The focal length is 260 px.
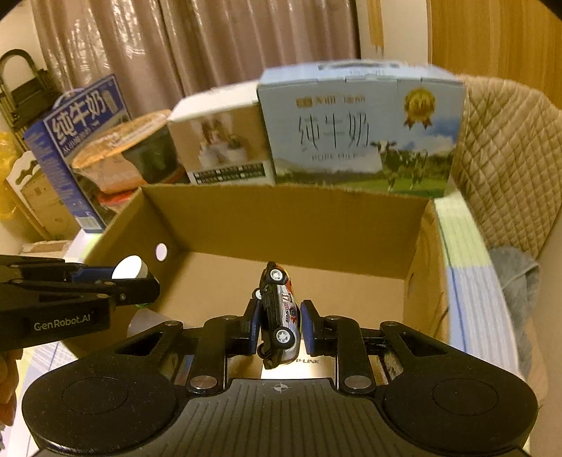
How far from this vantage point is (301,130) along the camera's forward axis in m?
0.307

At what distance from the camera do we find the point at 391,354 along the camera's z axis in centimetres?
7.2

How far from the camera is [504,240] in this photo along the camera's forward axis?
47.7 centimetres

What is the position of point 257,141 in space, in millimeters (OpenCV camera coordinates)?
(-31, -134, 327)

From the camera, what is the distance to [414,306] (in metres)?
0.212

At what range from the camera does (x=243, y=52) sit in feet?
3.326

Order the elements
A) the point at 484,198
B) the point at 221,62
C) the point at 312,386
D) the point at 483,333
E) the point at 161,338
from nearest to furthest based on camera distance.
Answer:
1. the point at 312,386
2. the point at 161,338
3. the point at 483,333
4. the point at 484,198
5. the point at 221,62

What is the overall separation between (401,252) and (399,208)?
61 mm

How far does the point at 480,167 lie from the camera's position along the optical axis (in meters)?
0.385

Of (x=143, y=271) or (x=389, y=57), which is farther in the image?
(x=389, y=57)

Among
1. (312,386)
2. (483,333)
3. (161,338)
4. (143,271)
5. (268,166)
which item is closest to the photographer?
(312,386)

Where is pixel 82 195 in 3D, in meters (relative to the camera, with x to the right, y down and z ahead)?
(-0.374, -0.090, 0.384)

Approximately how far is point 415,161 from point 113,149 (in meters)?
0.431

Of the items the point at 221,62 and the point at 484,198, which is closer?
the point at 484,198

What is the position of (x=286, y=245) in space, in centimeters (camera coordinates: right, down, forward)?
(0.7, 0.2, 30.8)

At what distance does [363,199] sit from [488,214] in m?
0.447

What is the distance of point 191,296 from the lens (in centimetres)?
33.1

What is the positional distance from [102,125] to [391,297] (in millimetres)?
590

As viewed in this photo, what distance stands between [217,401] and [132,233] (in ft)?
0.978

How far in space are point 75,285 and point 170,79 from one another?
54.35 inches

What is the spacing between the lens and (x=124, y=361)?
58 millimetres

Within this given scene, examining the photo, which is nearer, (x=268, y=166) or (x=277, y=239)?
(x=277, y=239)

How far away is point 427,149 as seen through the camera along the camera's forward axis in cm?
30.9
